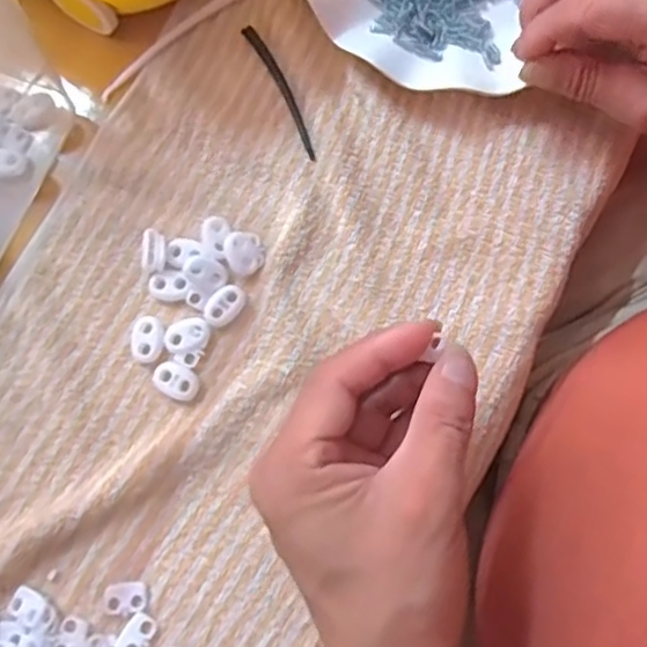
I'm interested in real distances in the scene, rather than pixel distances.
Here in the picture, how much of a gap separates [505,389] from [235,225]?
0.524 feet

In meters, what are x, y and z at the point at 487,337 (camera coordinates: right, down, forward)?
(0.081, 0.005, 0.351)

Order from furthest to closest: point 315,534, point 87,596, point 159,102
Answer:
point 159,102 → point 87,596 → point 315,534

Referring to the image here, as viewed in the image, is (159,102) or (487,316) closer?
(487,316)

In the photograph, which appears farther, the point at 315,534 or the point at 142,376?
the point at 142,376

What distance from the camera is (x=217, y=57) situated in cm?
39.0

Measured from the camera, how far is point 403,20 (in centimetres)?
37.1

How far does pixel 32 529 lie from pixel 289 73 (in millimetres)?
254

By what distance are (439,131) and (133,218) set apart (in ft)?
0.55

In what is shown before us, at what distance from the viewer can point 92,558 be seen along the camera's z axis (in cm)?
35.6

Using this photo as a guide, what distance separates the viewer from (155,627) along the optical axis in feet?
1.14

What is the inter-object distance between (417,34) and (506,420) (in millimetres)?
206

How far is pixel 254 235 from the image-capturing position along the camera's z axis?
1.213ft

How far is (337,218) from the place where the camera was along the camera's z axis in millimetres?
368

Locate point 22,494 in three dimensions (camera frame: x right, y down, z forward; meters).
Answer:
(-0.138, 0.077, 0.364)

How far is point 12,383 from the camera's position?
14.67 inches

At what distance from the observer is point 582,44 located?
318 millimetres

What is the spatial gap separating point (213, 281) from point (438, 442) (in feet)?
0.51

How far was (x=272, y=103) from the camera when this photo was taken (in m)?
0.38

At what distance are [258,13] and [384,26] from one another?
7.3cm

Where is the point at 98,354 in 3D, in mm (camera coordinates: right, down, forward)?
(-109, 13, 370)

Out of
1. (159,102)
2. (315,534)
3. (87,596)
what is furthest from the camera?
(159,102)

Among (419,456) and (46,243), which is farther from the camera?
(46,243)
